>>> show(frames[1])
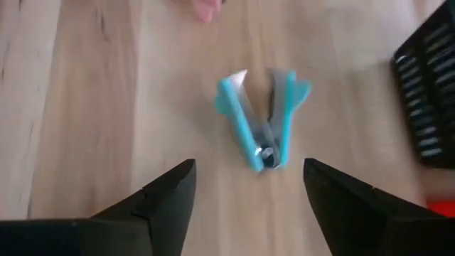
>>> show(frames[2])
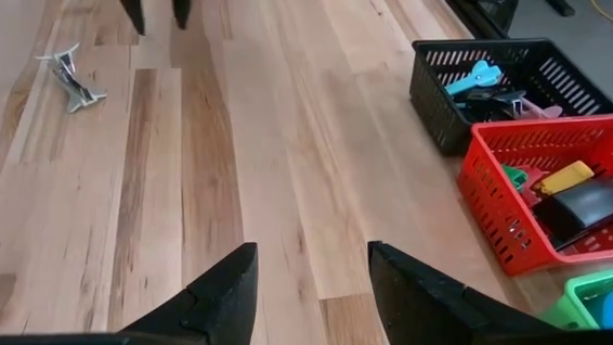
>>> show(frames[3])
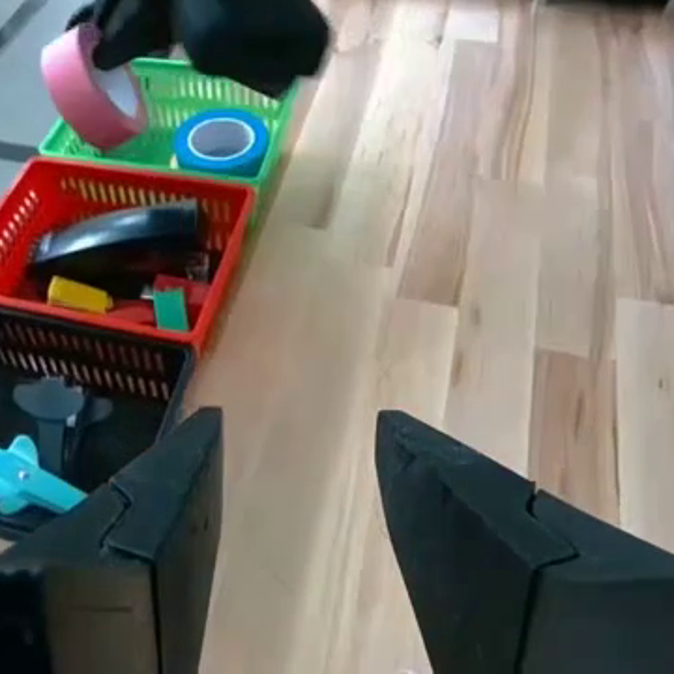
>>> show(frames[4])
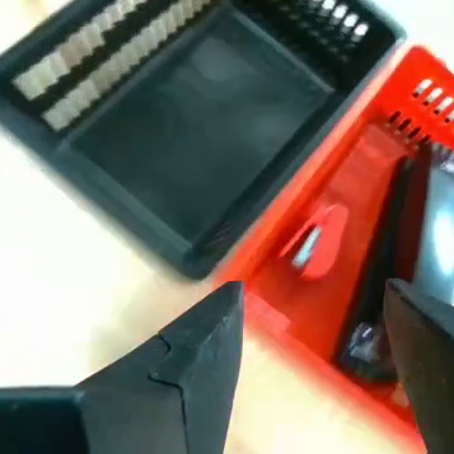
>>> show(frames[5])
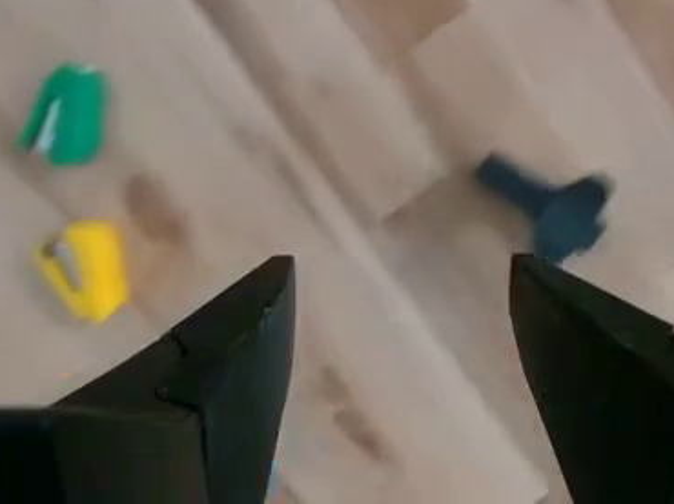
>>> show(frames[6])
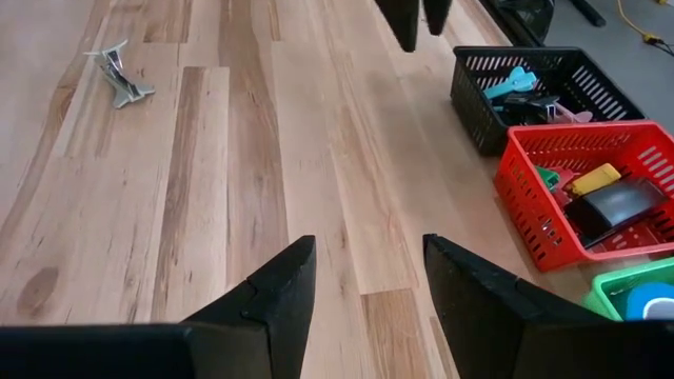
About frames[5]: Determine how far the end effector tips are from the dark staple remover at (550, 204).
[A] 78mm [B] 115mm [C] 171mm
B

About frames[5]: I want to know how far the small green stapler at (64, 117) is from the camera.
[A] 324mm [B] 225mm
B

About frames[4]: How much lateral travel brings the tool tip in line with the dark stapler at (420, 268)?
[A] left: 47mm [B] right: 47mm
B

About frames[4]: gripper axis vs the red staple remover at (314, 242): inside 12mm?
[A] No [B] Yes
A

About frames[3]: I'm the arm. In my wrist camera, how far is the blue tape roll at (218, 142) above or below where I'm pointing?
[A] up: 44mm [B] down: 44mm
A

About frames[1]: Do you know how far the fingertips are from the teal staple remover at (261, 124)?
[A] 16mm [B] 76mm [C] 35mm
C

